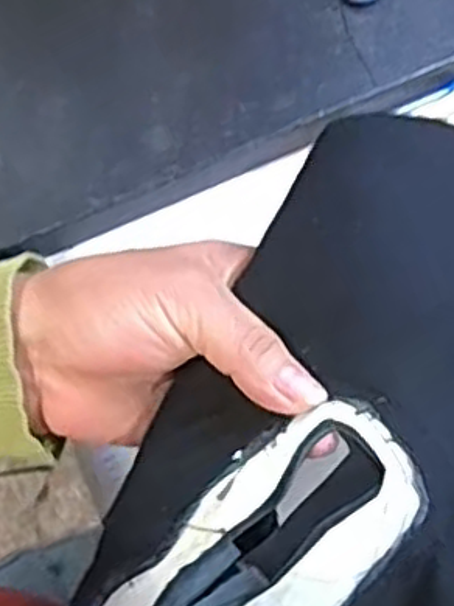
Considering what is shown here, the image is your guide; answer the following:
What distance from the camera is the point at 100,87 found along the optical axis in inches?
17.26

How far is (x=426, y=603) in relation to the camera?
24.4 cm

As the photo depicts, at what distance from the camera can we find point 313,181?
277 millimetres

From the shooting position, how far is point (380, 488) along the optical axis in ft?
0.865

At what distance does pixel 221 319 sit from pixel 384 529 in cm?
8.0

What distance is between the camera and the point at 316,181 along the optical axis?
27.6 cm

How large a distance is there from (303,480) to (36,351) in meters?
0.092

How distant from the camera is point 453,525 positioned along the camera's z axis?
0.255 m

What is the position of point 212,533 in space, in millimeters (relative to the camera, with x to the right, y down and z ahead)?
(-4, 70, 273)

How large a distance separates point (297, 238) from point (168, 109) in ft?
0.565

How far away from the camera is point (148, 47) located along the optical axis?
0.443 meters

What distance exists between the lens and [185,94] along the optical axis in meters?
0.431

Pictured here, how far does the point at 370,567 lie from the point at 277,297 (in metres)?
0.089

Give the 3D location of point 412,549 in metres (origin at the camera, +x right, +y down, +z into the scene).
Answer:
(0.054, 0.071, 0.252)

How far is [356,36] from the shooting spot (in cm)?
43.5

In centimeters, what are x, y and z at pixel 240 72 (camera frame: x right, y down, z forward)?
(0.7, -11.1, 43.1)

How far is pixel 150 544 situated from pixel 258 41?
10.16 inches
